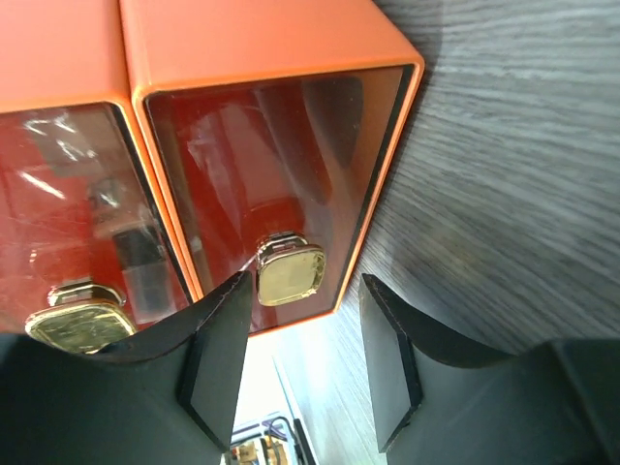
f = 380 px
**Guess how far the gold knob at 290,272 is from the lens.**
0.141 metres

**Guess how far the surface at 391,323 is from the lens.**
0.091 metres

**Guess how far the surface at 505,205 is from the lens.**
0.087 metres

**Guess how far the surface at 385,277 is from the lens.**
0.160 metres

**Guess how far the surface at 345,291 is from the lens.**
0.214 metres

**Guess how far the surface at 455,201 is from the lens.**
0.104 metres

